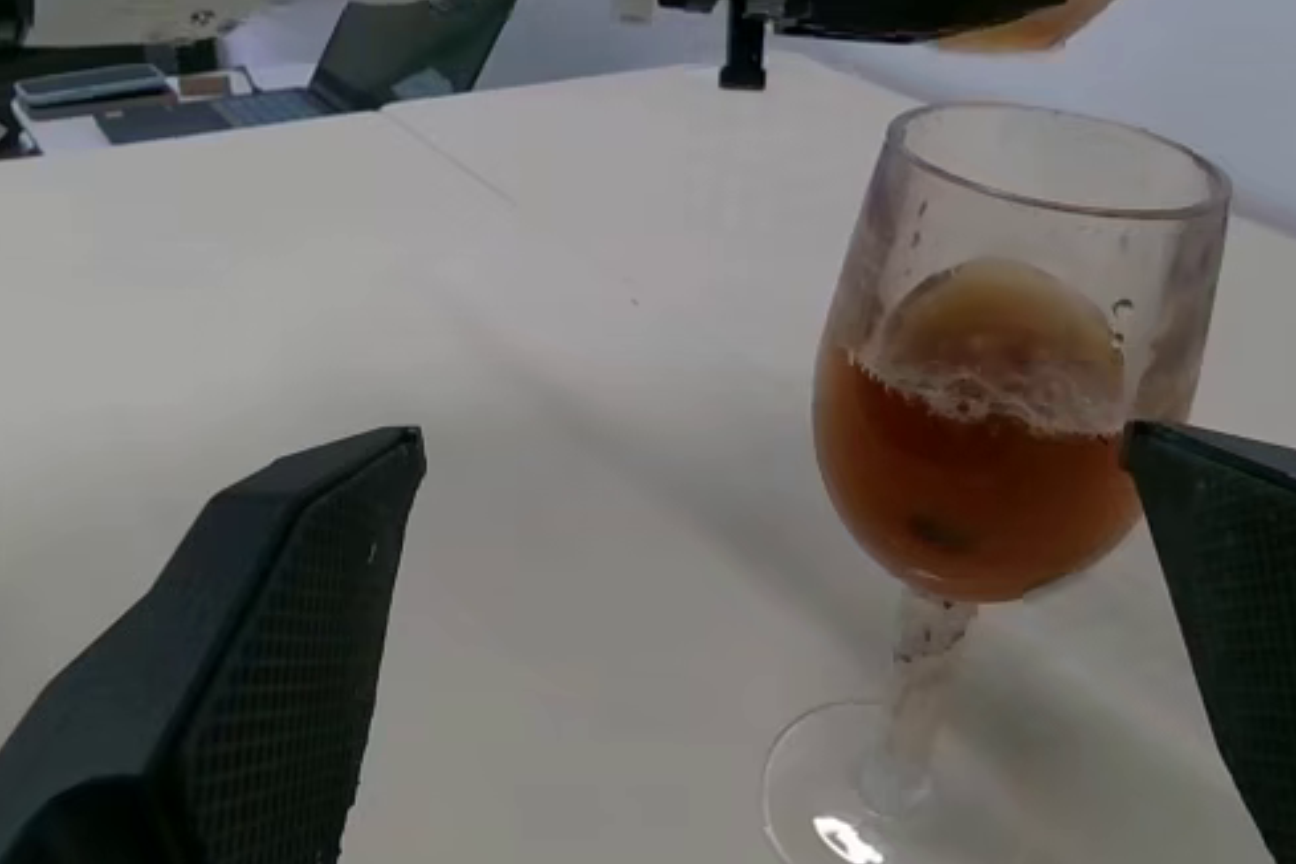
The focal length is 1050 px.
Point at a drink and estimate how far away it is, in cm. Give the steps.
Location: (968, 428)
Edge pixels: (917, 292), (1049, 581)
Size in pixels = √((1049 − 917)² + (581 − 292)²) = 318 px
Physical size ≈ 5.8 cm
Depth = focal length × physical size ÷ size in pixels = 1050 × 5.8 ÷ 318 = 19.2 cm
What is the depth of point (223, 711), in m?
0.062
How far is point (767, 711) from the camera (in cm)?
30.0
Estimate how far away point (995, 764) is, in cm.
28.8
